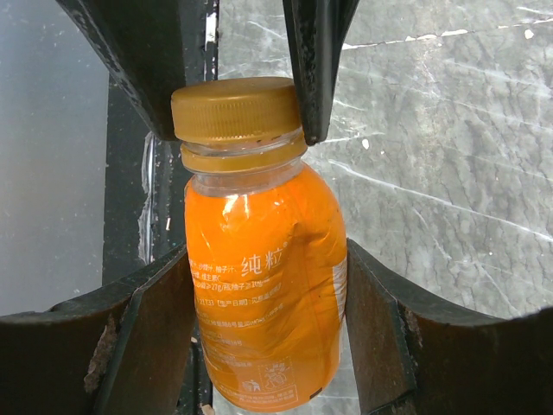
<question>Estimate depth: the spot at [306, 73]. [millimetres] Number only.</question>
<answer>83</answer>
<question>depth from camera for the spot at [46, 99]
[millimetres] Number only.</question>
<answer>366</answer>
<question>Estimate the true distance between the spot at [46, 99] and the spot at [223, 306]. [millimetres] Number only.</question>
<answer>386</answer>
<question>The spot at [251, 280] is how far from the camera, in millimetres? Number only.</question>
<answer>97</answer>
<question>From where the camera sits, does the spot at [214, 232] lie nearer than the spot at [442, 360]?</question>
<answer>no</answer>
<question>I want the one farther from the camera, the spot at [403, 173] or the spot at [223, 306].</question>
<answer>spot at [403, 173]</answer>
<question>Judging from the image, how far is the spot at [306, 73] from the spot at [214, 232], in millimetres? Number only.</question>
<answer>50</answer>
